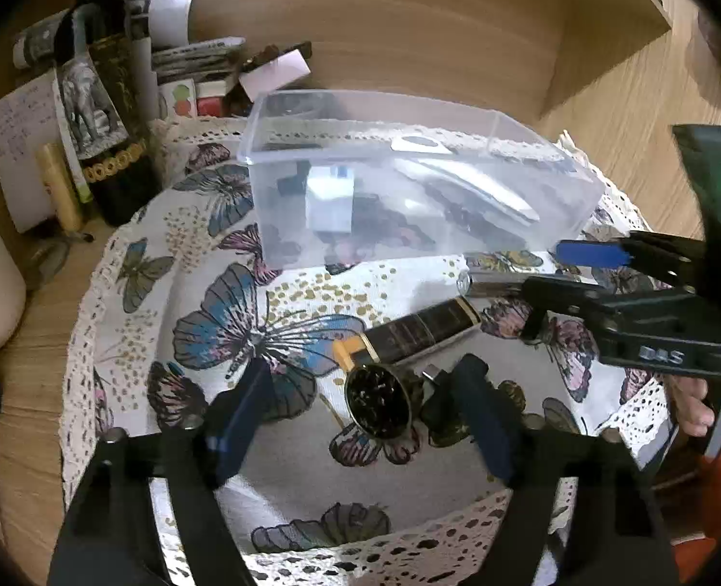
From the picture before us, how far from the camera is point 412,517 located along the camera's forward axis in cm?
8.9

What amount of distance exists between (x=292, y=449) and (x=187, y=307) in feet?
0.300

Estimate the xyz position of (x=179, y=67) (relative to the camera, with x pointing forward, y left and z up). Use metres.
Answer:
(0.164, 0.159, 0.195)

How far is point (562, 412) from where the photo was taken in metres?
0.121

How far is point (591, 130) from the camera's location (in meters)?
0.304

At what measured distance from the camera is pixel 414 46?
291 millimetres

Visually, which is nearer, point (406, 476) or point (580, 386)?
point (406, 476)

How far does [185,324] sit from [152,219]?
0.114 m

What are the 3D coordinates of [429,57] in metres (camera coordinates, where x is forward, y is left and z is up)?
(0.306, -0.096, 0.327)

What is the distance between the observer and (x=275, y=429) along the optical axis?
0.360ft

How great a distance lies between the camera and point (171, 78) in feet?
0.559

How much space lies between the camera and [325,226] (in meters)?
0.149

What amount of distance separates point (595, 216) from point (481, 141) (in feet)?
0.598

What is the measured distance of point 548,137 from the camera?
399mm

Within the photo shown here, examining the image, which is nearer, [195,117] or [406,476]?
[406,476]

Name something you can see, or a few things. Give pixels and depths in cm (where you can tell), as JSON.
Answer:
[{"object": "clear plastic bin", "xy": [410, 176]}, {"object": "butterfly-print cloth", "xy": [228, 320], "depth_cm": 13.9}, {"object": "small white box", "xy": [329, 199], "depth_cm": 13.6}, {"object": "wine bottle", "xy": [107, 98]}, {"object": "wooden side wall", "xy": [628, 93]}, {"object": "black-and-gold bar", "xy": [400, 354], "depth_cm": 13.0}]

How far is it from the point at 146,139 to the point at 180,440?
0.796 ft

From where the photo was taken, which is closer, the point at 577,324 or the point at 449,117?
the point at 577,324
